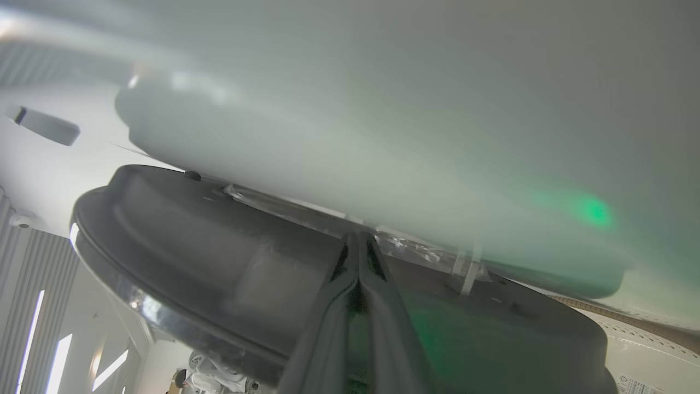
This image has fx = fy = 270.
Depth to the point at (619,343), please.
From the viewpoint of this photo, the point at (619,343) is 35.1 cm away.
